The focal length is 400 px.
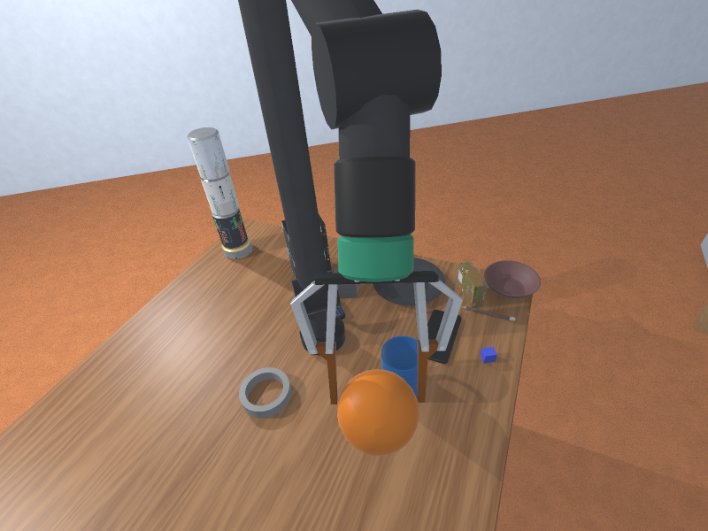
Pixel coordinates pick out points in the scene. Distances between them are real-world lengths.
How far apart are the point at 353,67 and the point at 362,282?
169mm

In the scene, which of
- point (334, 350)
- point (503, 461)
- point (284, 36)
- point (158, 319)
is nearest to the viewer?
point (334, 350)

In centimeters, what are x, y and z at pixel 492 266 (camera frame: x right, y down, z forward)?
(35.4, 0.3, 103.1)

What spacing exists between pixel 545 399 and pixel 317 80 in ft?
4.878

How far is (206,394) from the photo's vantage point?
83.6 cm

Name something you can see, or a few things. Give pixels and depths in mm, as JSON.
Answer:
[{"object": "pencil", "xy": [488, 313], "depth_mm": 943}, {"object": "bowl", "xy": [511, 279], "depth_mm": 1029}, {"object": "can", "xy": [231, 229], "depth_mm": 1116}]

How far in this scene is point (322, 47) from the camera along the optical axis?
11.79 inches

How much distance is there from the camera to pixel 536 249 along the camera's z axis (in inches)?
83.66

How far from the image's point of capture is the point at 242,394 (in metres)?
0.802

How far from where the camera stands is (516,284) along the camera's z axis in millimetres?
1013

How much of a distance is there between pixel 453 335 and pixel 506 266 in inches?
10.60

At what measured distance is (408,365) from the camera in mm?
837

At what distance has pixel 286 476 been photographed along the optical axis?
0.699 metres

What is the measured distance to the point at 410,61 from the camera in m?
0.298

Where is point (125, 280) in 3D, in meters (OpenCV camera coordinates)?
(-1.222, 0.083, 2.158)

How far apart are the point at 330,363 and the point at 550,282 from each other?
1.829 metres

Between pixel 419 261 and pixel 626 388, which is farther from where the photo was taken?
pixel 626 388
